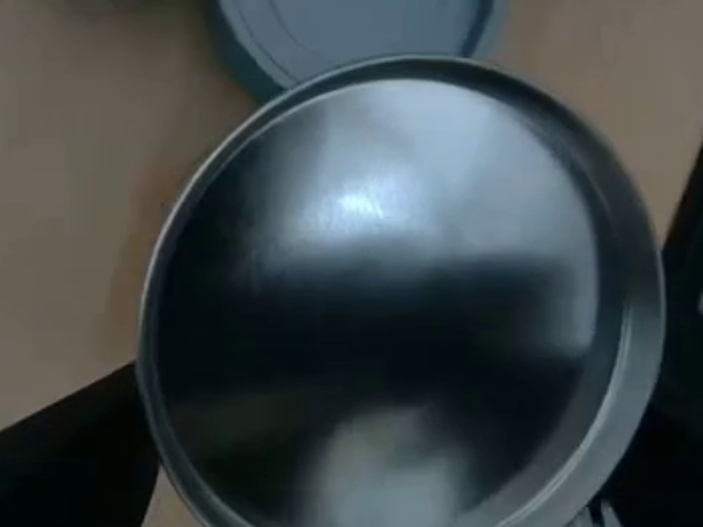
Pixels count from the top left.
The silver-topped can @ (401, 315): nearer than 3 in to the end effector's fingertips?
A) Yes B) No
A

